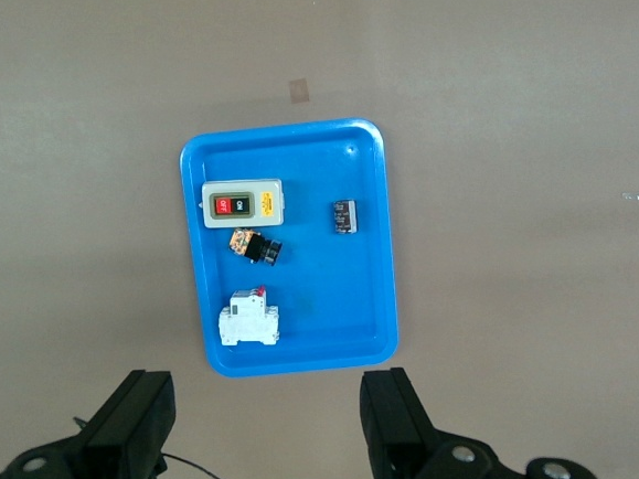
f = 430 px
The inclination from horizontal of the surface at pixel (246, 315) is 1°.
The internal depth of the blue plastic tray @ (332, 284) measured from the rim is 3.0 centimeters.
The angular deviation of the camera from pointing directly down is 9°.
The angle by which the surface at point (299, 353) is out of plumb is 37°.
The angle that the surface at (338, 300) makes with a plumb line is 89°.
